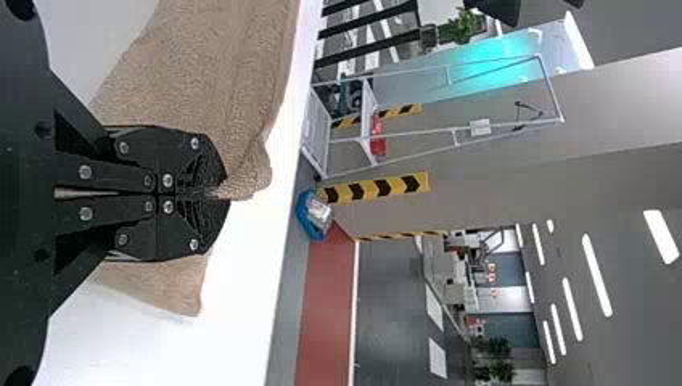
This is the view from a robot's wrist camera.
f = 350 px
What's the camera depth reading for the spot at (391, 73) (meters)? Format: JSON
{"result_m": 2.53}
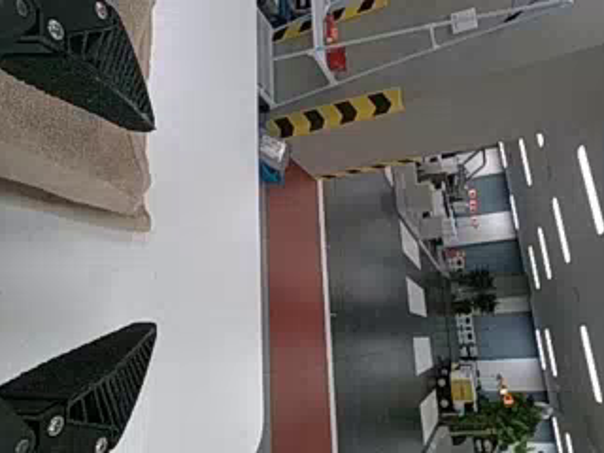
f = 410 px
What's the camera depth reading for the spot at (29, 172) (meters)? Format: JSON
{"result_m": 0.22}
